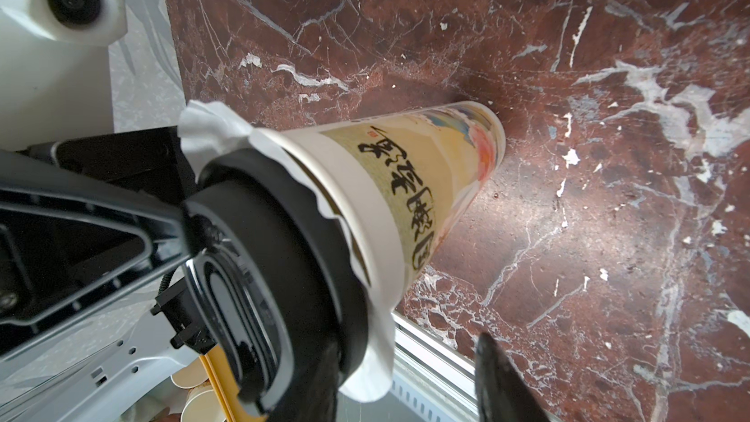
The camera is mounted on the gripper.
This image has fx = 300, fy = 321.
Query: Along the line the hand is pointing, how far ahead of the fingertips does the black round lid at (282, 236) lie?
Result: 0.8 cm
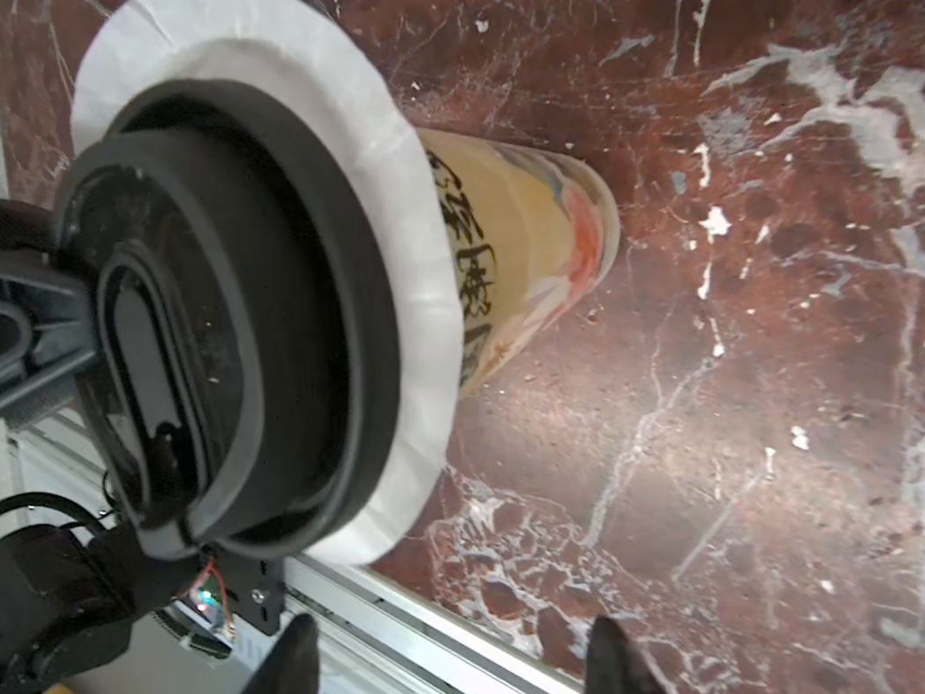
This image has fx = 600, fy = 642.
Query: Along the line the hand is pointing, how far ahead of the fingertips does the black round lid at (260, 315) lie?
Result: 2.0 cm
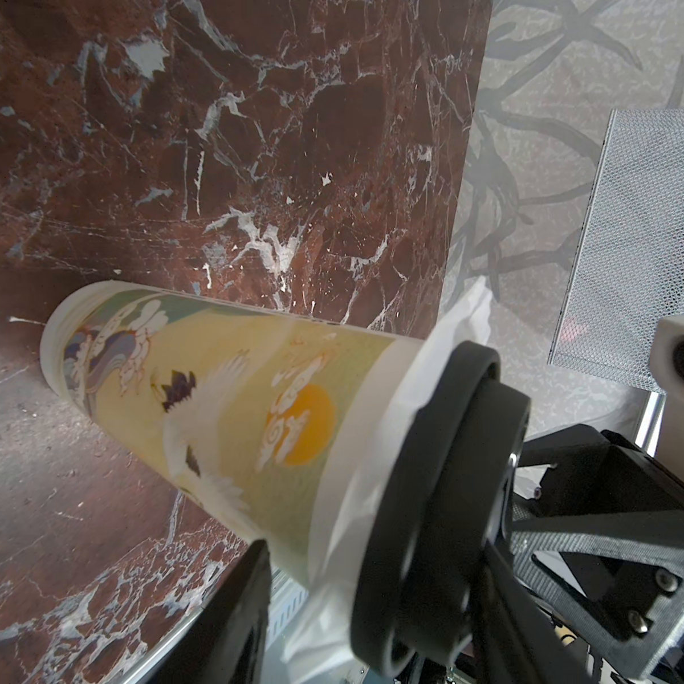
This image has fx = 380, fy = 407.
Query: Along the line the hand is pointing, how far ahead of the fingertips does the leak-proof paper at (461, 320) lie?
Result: 3.5 cm
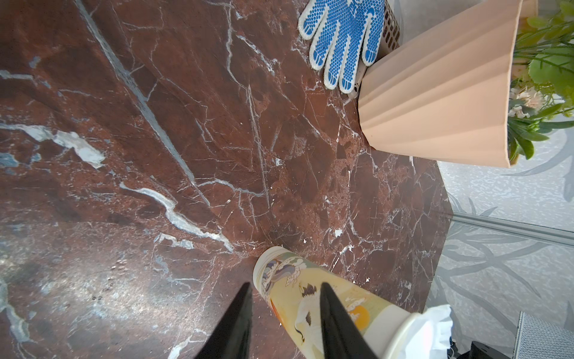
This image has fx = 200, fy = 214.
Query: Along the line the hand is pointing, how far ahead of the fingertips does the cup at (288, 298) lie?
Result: 6.1 cm
